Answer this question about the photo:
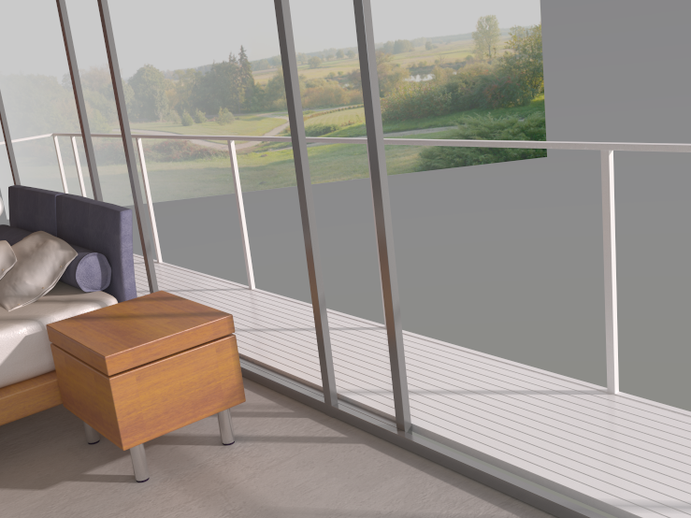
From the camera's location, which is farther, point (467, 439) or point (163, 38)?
point (163, 38)

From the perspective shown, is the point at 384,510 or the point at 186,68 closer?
the point at 384,510

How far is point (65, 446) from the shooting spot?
3599 mm

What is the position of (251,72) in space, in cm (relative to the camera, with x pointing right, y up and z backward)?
(-267, 526, -2341)

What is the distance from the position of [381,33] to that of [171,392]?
69.3 feet

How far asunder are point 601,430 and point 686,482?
0.42 metres

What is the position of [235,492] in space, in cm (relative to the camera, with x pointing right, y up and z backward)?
(-41, -88, -308)

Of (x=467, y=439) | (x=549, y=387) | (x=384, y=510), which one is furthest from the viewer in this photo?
(x=549, y=387)

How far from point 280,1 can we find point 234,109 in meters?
21.0

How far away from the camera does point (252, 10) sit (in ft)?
75.4

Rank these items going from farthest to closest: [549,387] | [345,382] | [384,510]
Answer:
1. [345,382]
2. [549,387]
3. [384,510]

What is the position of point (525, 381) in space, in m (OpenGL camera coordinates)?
(0.77, -0.52, -3.60)

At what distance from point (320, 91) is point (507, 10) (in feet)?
18.1

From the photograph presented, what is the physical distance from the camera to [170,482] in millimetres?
3191

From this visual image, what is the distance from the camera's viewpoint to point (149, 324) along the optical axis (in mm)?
3319

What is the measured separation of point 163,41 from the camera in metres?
23.2

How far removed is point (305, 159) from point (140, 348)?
3.24ft

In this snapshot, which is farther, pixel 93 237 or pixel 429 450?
pixel 93 237

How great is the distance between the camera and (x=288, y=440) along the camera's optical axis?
135 inches

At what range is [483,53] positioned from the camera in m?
23.3

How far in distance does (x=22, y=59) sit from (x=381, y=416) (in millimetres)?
22829

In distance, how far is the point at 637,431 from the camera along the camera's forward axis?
121 inches

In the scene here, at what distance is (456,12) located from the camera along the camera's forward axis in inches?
907
